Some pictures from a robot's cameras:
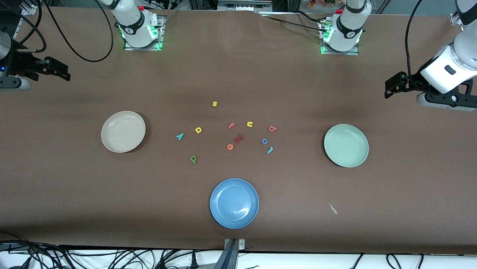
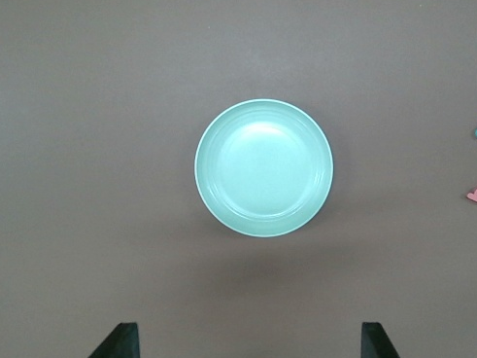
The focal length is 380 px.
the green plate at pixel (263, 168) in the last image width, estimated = 19.9 cm.
